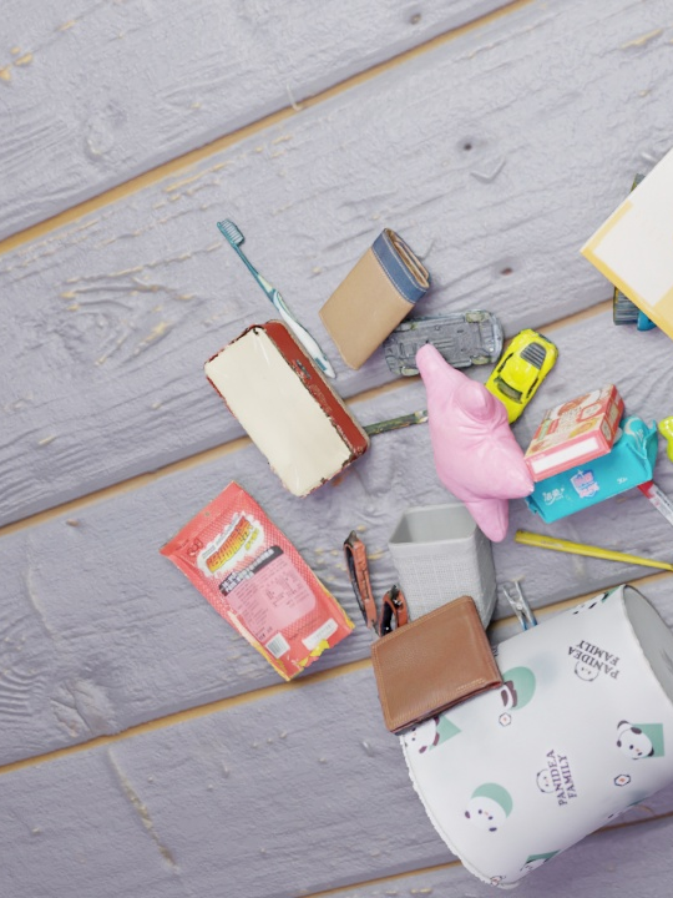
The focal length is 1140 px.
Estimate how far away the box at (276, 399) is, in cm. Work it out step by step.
Edges: (235, 338), (336, 477)
Physical span: about 17.1 cm
Span in pixels = sqrt((336 - 235)^2 + (477 - 338)^2) = 172 px
Depth = focal length * physical span / span in pixels = 1140 * 17.1 / 172 = 113.3 cm
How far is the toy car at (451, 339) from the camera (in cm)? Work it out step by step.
Edges: (383, 352), (503, 333)
Physical span: about 11.9 cm
Span in pixels = sqrt((503 - 383)^2 + (352 - 333)^2) = 121 px
Depth = focal length * physical span / span in pixels = 1140 * 11.9 / 121 = 112.1 cm
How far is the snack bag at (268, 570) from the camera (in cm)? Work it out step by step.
Edges: (197, 514), (326, 650)
Physical span: about 20.3 cm
Span in pixels = sqrt((326 - 197)^2 + (650 - 514)^2) = 187 px
Depth = focal length * physical span / span in pixels = 1140 * 20.3 / 187 = 123.8 cm
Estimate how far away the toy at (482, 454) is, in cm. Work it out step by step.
Edges: (423, 345), (505, 537)
Physical span: about 19.7 cm
Span in pixels = sqrt((505 - 423)^2 + (537 - 345)^2) = 209 px
Depth = focal length * physical span / span in pixels = 1140 * 19.7 / 209 = 107.5 cm
